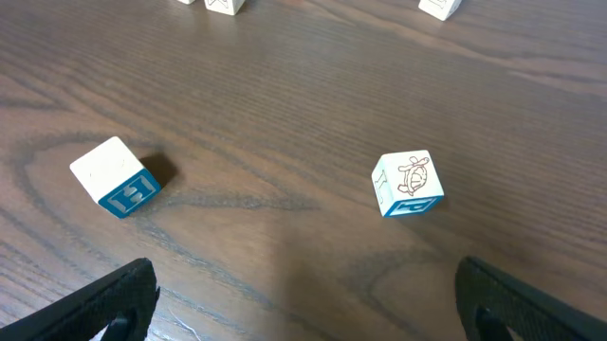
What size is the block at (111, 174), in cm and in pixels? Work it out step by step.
Real span ≈ 4.1 cm
Edge pixels: (93, 150), (137, 206)
Apparent span = √((137 − 93)² + (206 − 150)²) = 71 px
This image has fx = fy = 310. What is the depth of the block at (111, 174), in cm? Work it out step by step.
Depth = focal length × real span / apparent span = 310 × 4.1 / 71 = 17.9 cm
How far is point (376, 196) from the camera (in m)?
0.201
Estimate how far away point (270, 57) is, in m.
0.255
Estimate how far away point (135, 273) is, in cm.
8.9
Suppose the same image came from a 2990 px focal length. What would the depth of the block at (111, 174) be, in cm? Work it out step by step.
Depth = focal length × real span / apparent span = 2990 × 4.1 / 71 = 172.7 cm
